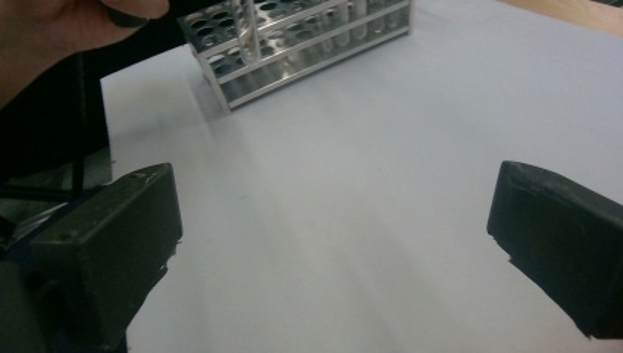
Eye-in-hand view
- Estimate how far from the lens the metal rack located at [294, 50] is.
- Approx. 32.9 cm.
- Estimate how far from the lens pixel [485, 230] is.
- Approx. 20.8 cm.
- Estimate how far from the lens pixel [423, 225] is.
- Approx. 21.8 cm.
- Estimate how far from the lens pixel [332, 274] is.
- Approx. 20.7 cm.
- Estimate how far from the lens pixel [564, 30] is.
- Approx. 33.6 cm.
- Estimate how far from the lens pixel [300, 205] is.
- Approx. 24.8 cm.
